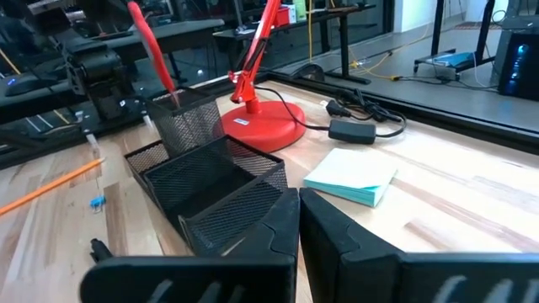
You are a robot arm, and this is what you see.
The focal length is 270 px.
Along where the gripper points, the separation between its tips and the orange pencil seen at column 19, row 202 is 21.8 cm.
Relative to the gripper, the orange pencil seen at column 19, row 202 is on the left.
